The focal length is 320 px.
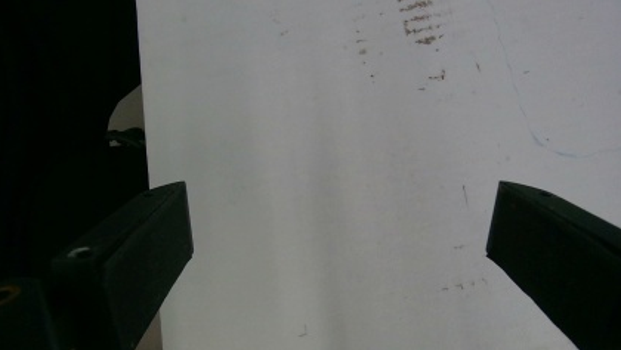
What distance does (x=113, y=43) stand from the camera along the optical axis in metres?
0.438

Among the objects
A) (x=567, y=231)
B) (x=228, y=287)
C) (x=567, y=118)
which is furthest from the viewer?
(x=567, y=118)

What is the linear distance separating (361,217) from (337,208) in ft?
0.062

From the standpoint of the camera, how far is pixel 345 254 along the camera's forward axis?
0.235 meters

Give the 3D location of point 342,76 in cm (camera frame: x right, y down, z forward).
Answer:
(2.6, -8.0, 26.0)

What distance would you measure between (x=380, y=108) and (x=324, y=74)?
0.053 metres

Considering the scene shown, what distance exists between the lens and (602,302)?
64 millimetres

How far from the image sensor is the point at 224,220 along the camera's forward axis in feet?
0.789

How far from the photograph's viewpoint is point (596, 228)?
69mm

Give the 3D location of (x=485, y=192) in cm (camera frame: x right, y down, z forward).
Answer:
(13.3, 1.3, 24.2)

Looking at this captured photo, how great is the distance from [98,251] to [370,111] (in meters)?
0.223

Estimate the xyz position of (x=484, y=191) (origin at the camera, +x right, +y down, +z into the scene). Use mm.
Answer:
(131, 12, 242)

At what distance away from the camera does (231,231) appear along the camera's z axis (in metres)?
0.239

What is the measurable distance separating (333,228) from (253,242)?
60 mm

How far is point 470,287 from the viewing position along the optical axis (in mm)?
230

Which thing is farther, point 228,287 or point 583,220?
point 228,287

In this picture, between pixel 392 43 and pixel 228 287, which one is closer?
pixel 228 287

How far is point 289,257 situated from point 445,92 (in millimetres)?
179

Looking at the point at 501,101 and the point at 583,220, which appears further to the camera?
the point at 501,101

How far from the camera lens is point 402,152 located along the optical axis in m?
0.248

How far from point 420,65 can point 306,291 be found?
19.9cm

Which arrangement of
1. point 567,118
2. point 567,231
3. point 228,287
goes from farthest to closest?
point 567,118, point 228,287, point 567,231

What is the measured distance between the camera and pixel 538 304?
0.080 meters
